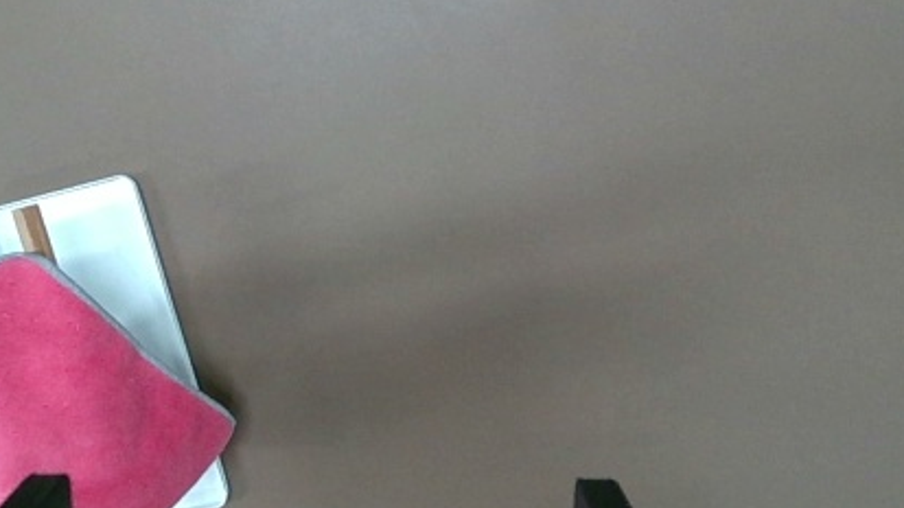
**In a straight line, is the white tray located at [99, 228] more than 80 cm from where the gripper's fingertips are?**
No.

**Which way should the gripper move sideways to line up with the crimson-pink cloth located at [51, 388], left or right?**
Left.

**Is the gripper's fingertip position short of the crimson-pink cloth located at [51, 388] after moving 16 cm forward?**
Yes.

**Image-space vertical direction needed to move the crimson-pink cloth located at [51, 388] onto the white tray located at [99, 228]: up or down?**
Up.

